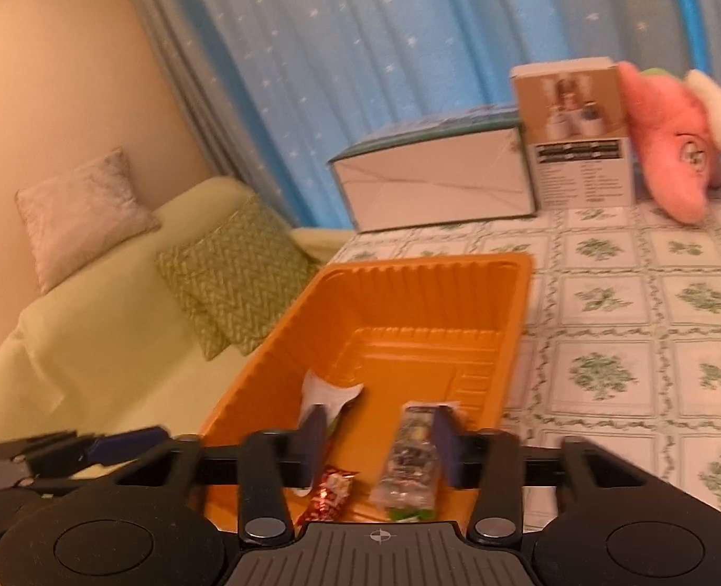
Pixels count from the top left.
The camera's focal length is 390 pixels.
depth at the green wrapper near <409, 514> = 21.2cm
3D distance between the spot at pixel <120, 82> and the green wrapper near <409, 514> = 166.9cm
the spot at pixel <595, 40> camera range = 49.8cm
